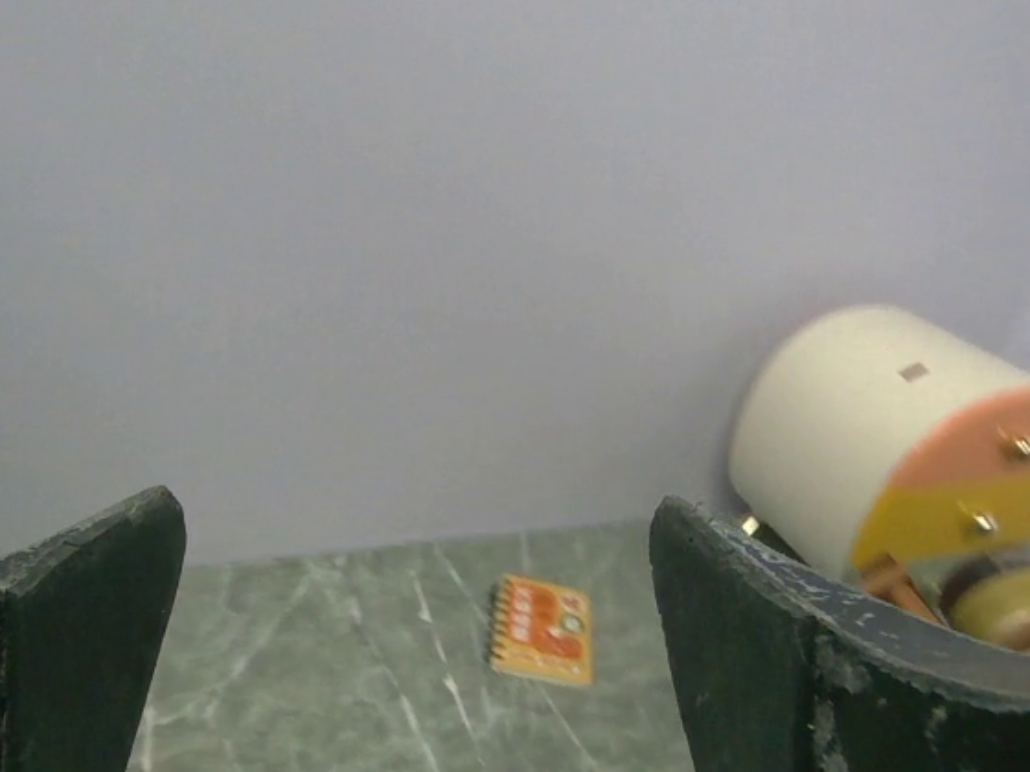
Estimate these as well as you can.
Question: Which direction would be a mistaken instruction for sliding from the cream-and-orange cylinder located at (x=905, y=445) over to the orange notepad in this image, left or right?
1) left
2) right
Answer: 2

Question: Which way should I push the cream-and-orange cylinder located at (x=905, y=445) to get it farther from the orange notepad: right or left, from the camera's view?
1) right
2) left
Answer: 1

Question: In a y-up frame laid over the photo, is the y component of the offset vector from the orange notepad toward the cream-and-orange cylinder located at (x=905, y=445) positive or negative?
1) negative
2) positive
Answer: 2

